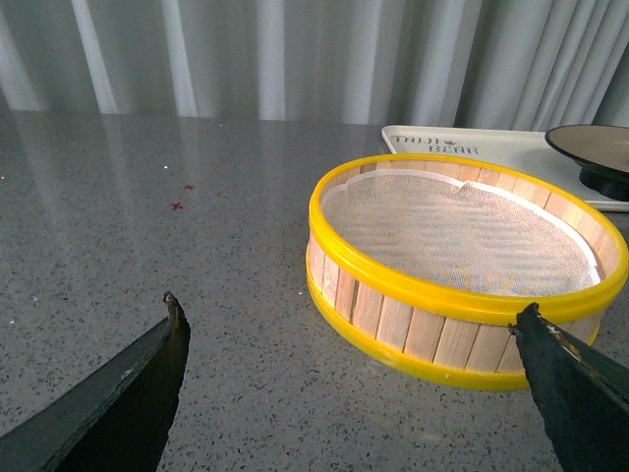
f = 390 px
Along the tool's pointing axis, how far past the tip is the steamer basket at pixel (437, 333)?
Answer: Roughly 84 mm ahead of the tips.
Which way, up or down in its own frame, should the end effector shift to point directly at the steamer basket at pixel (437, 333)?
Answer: Go down.
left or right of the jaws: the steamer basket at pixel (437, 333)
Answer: For the steamer basket at pixel (437, 333), it's right.
